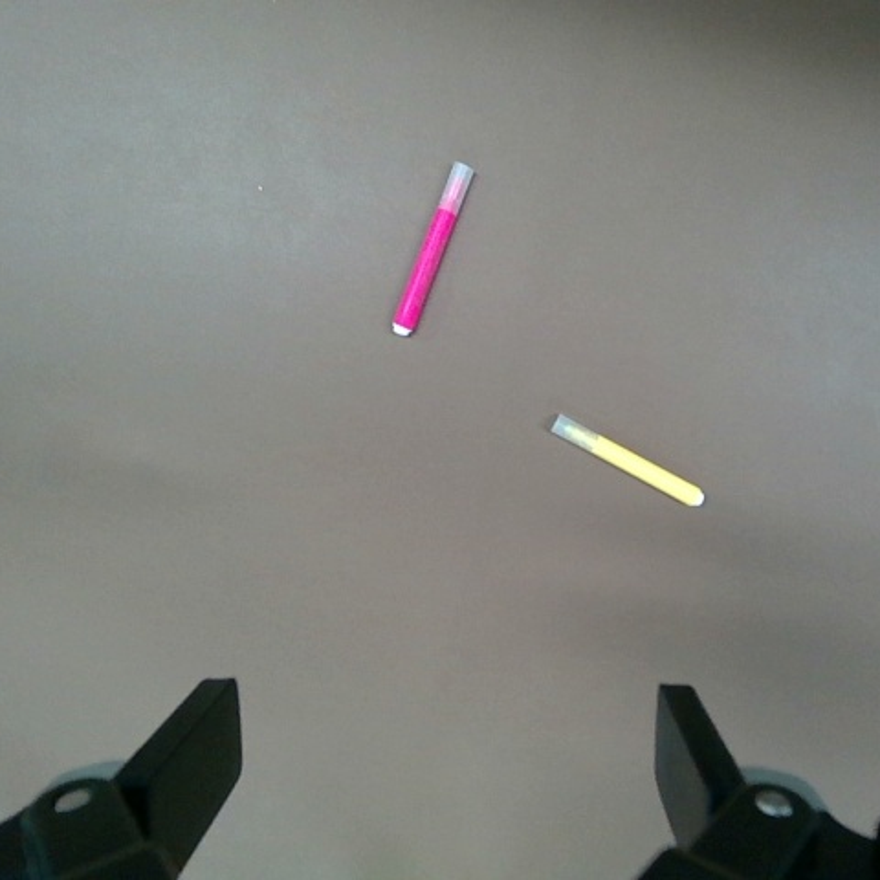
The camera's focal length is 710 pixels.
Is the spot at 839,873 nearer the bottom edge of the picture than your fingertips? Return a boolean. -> True
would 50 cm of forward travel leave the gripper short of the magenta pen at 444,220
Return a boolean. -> False
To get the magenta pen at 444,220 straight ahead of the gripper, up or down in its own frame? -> Up
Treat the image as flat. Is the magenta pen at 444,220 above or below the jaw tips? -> Above
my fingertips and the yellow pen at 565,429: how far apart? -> 40.8 cm
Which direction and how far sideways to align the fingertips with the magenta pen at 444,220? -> 3.0 cm to the left
